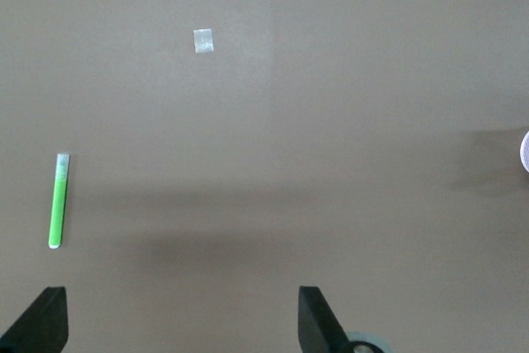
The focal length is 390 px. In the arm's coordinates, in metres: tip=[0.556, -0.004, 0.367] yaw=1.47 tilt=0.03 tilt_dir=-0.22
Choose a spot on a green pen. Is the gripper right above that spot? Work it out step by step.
Green pen: pixel (59, 202)
Where the gripper would land: (202, 159)
Offset right in the picture ≈ -0.198 m
Offset up in the picture ≈ -0.054 m
Picture right, in the arm's axes = (cos(yaw), sin(yaw)) = (cos(1.47), sin(1.47)) = (0.101, 0.995)
Picture up, in the arm's axes = (-sin(yaw), cos(yaw)) = (-0.995, 0.101)
Move = offset right × picture right + offset up × picture up = -0.198 × (0.101, 0.995) + (-0.054) × (-0.995, 0.101) = (0.034, -0.202) m
New position = tip + move = (0.556, -0.004) + (0.034, -0.202) = (0.590, -0.206) m
Distance to move = √(0.034² + (-0.202)²) = 0.205 m
Lined up (within 0.02 m)? 0.205 ≥ 0.02, so no
